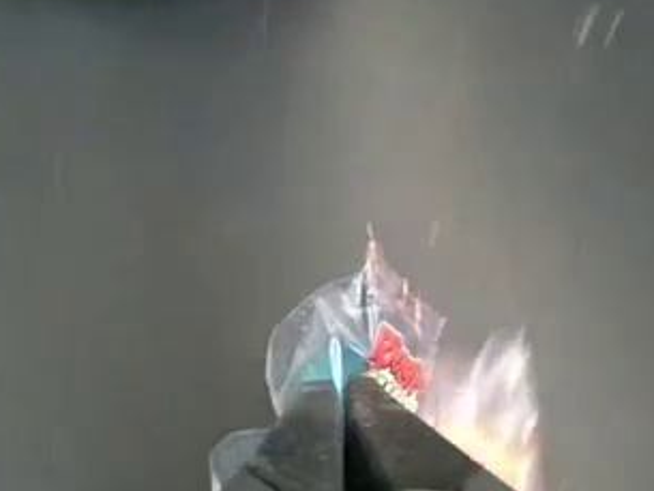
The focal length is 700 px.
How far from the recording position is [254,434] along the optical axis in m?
0.17

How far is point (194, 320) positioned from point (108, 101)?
0.07m

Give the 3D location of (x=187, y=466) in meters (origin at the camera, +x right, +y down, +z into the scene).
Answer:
(-0.034, 0.054, 0.166)

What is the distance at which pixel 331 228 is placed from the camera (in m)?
0.19

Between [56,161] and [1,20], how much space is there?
0.170 feet

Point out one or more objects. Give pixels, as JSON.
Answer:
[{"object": "crinkly red-and-clear candy packet", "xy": [361, 359]}]

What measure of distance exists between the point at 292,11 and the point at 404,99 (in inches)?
1.69

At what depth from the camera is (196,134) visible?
7.67 inches

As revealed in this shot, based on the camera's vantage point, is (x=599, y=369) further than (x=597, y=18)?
No

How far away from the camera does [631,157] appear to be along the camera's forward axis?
0.635 ft

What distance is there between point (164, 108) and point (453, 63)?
83 mm

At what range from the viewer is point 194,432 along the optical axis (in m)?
0.17

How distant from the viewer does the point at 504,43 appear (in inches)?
8.05

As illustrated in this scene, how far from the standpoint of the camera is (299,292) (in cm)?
18.0

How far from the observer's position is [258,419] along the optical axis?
17.0cm

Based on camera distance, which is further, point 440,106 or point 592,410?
point 440,106

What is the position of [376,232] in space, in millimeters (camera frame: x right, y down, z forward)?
(13, -3, 186)

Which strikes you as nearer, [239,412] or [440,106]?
[239,412]
